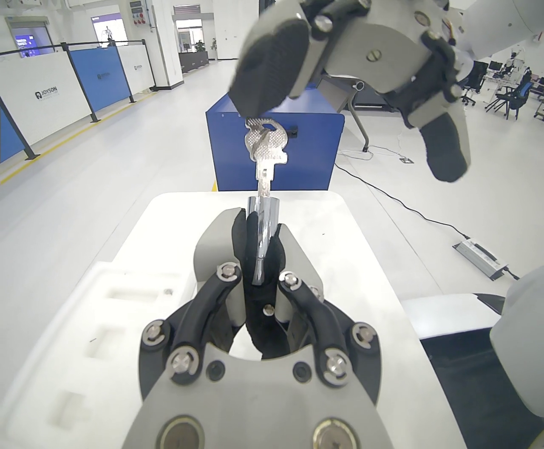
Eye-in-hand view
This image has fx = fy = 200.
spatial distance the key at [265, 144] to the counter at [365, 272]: 40.1cm.
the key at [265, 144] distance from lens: 12.8cm.
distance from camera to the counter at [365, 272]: 42.8cm.
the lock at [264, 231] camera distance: 11.3cm.
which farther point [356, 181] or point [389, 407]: Point [356, 181].
